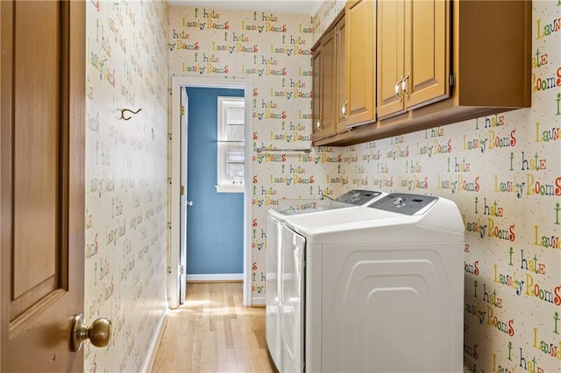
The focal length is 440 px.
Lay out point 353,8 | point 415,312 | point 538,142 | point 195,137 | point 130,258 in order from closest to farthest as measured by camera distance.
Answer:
point 538,142
point 415,312
point 130,258
point 353,8
point 195,137

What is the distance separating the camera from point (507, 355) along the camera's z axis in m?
1.65

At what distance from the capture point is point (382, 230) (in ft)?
5.71

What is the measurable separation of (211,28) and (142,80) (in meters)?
1.71

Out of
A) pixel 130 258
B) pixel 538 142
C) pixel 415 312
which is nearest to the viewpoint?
pixel 538 142

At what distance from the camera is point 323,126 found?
11.7 feet

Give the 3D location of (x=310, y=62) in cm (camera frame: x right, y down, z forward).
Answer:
(28, -113, 400)

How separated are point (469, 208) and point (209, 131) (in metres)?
3.39

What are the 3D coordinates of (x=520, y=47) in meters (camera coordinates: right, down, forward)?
(0.83, -0.48, 1.51)

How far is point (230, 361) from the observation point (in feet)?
9.18

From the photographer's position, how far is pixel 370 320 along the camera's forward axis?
1739 mm

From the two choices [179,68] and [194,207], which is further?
[194,207]

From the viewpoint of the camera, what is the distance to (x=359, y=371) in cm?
173

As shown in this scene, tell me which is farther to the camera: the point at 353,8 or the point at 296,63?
the point at 296,63

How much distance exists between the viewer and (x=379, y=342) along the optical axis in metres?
1.74

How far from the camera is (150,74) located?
2.71 m

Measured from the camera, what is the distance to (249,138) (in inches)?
154

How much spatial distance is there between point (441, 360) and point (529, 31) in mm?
1278

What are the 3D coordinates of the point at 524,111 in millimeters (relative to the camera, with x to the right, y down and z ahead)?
(858, -263, 1538)

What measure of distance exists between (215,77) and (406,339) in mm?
2867

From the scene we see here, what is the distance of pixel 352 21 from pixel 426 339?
1795mm

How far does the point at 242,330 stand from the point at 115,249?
73.6 inches

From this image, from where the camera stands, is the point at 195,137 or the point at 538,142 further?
the point at 195,137
